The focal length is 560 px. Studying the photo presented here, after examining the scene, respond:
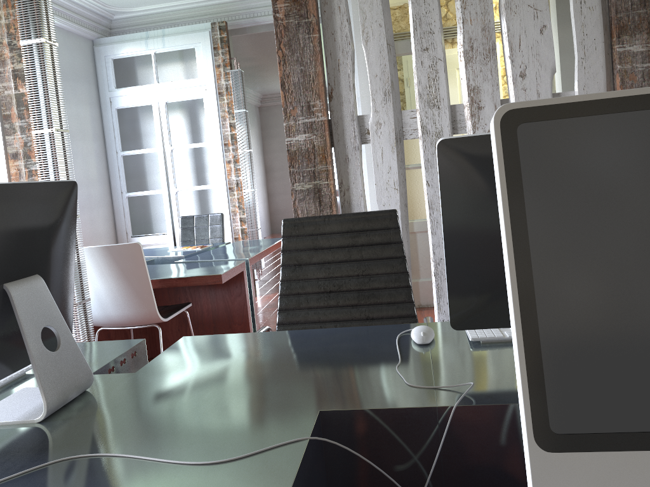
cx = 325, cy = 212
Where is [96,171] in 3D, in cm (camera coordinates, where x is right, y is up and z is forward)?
(-229, 41, 565)

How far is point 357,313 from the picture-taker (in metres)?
1.92

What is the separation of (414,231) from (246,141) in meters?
2.00

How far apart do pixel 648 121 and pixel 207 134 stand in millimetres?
5407

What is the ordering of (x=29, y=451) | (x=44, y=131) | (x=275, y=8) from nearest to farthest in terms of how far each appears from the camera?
(x=29, y=451)
(x=275, y=8)
(x=44, y=131)

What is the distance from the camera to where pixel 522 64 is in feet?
7.13

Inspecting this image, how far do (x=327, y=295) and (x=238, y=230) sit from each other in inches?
151

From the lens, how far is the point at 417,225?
15.1 ft

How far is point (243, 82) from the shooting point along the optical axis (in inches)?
219

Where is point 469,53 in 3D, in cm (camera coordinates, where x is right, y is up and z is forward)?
(57, 62, 220)

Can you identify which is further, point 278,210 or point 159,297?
point 278,210

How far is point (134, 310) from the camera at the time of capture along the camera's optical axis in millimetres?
3010

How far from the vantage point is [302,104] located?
7.44ft

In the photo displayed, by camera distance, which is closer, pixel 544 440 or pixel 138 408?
pixel 544 440

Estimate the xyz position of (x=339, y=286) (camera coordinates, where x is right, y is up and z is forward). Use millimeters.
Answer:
(52, -259, 1958)

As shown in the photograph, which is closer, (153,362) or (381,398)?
(381,398)

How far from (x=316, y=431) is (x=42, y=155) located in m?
2.09

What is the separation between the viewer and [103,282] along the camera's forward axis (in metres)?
2.98

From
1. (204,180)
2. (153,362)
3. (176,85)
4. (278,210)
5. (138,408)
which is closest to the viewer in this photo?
(138,408)

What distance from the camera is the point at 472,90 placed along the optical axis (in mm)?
2208

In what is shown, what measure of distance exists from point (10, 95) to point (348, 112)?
155 centimetres

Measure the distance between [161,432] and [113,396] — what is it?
0.27 metres

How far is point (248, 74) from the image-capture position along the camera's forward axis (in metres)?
9.58
